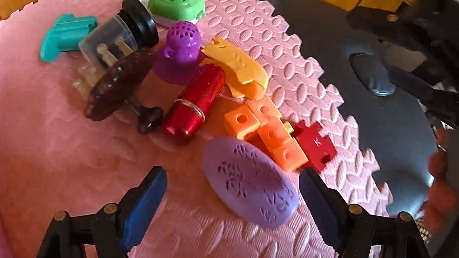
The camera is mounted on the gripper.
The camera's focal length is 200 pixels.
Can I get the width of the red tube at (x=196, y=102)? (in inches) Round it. 1 inch
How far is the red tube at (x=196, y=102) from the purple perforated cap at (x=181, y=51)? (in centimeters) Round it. 5 centimeters
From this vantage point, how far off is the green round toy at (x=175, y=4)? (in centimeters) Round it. 17 centimeters
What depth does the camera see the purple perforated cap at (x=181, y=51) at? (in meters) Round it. 0.15 meters
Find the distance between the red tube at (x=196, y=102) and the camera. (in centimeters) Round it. 13 centimeters
